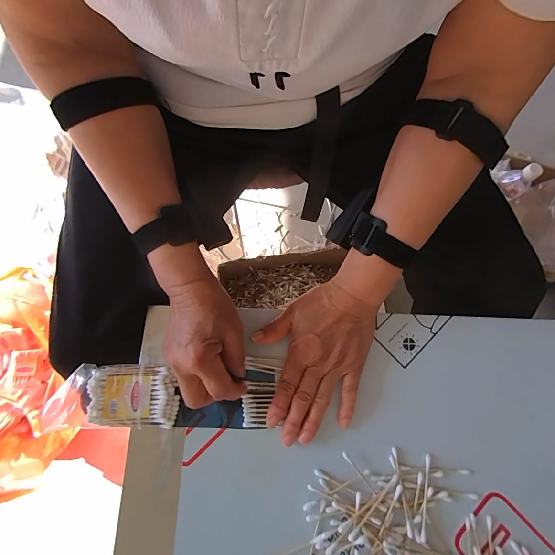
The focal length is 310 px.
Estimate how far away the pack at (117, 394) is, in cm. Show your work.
Opposite edges: (45, 404), (179, 402)
Real size ≈ 13.6 cm
Size in pixels = √((179 - 45)² + (404 - 402)²) = 134 px
Distance from the camera = focal length · real size / size in pixels = 310 · 13.6 / 134 = 31.5 cm
